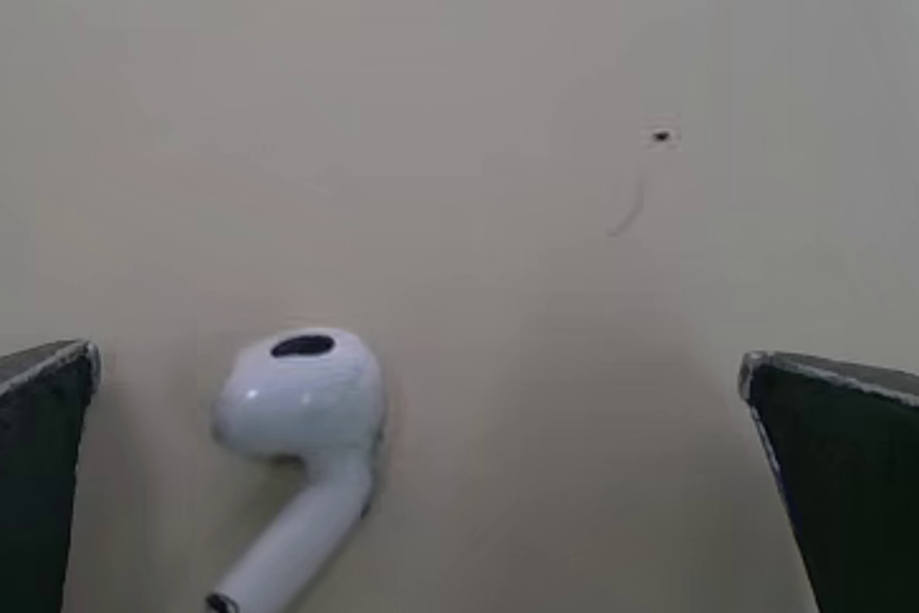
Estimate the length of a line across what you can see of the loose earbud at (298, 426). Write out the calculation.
Physical span ≈ 2.7 cm
Edge pixels: (294, 605), (301, 327)
Apparent span = √((301 - 294)² + (605 - 327)²) = 278 px
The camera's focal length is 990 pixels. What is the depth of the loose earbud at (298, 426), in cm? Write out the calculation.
Distance = focal length · physical span / apparent span = 990 · 2.7 / 278 = 9.6 cm
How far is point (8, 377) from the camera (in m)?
0.081
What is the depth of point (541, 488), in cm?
10.3
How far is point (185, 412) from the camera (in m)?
0.103
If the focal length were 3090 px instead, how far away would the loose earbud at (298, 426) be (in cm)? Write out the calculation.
Distance = focal length · physical span / apparent span = 3090 · 2.7 / 278 = 30.0 cm
